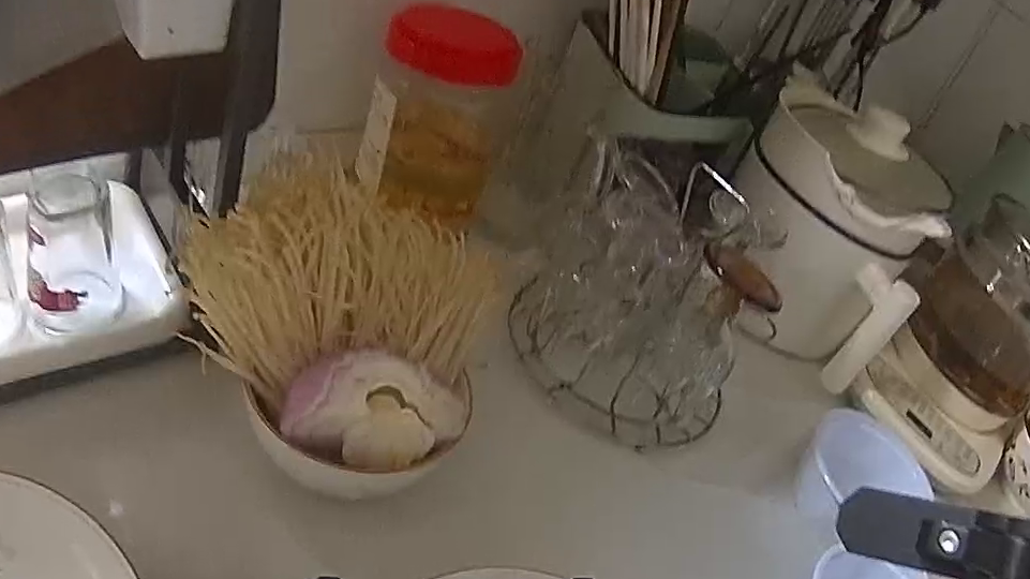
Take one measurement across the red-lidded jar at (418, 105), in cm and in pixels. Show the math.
Real size ≈ 9.2 cm
Edges: (373, 92), (502, 129)
Apparent size = √((502 - 373)² + (129 - 92)²) = 134 px
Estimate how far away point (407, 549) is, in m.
0.422
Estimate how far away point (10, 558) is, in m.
0.333
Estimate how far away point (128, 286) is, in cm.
45.8
